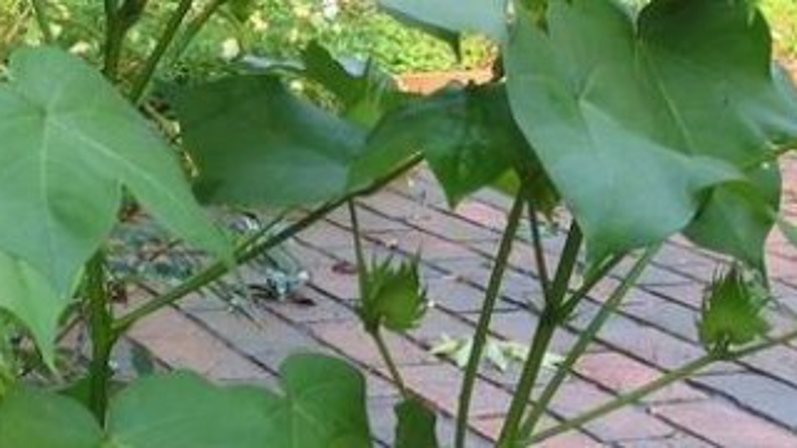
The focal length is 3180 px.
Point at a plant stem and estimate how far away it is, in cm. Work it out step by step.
Pixel: (245, 255)
Opposite edges: (118, 327), (419, 158)
Span in the image = √((419 - 118)² + (327 - 158)²) = 345 px
True span ≈ 18.3 cm
Depth = focal length · true span / span in the image = 3180 · 18.3 / 345 = 168.7 cm
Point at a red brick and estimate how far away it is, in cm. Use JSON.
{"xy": [778, 399], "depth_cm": 316.0}
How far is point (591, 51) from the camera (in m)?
1.51
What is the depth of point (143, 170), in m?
1.41
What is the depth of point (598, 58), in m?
1.51
